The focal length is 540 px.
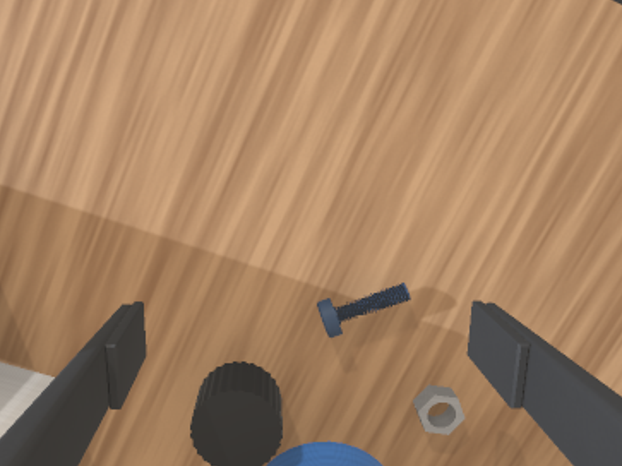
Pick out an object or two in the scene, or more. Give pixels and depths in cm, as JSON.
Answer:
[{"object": "nut", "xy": [446, 417], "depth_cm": 17.5}, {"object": "cap", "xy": [237, 418], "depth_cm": 15.3}, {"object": "bolt", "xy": [358, 307], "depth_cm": 16.0}]

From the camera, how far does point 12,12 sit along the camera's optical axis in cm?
14.2

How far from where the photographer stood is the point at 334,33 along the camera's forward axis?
0.493 feet

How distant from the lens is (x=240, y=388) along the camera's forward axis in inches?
5.99

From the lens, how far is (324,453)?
0.171 meters

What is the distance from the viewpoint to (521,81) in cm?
15.7

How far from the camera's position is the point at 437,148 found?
0.523 feet

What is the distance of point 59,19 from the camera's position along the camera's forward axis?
5.64 inches

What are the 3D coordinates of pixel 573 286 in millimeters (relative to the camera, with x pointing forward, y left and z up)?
(172, -79, -17)

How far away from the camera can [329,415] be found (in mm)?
175
